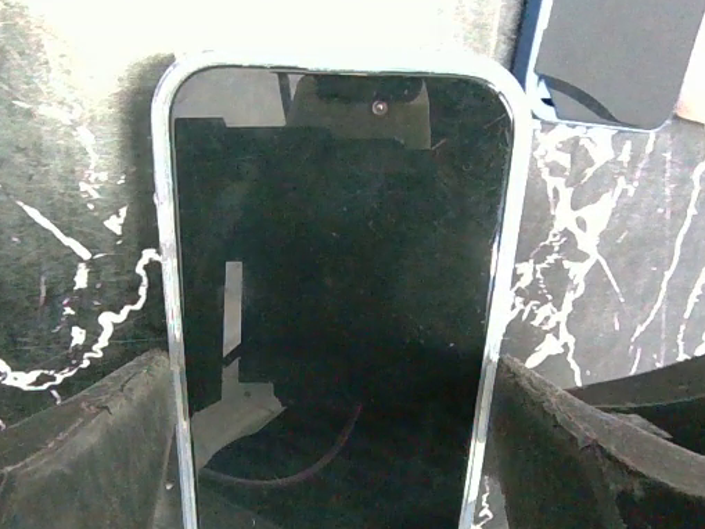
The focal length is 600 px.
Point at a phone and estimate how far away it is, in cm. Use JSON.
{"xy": [341, 165], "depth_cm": 12.2}
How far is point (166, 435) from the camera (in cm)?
13.3
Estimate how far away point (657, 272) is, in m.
0.247
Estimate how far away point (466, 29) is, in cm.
16.4
